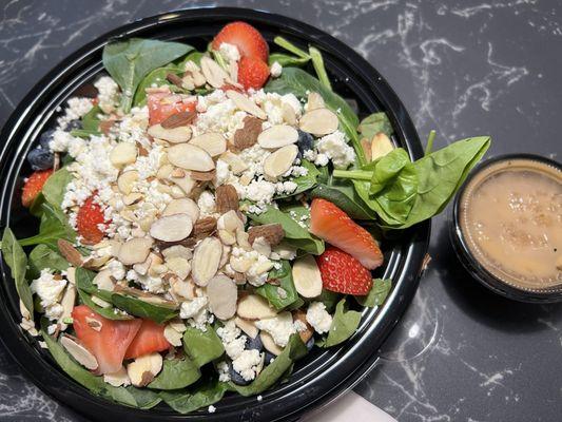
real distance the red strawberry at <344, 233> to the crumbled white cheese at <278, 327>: 5.0cm
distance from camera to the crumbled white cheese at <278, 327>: 39.5cm
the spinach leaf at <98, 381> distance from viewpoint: 41.0cm
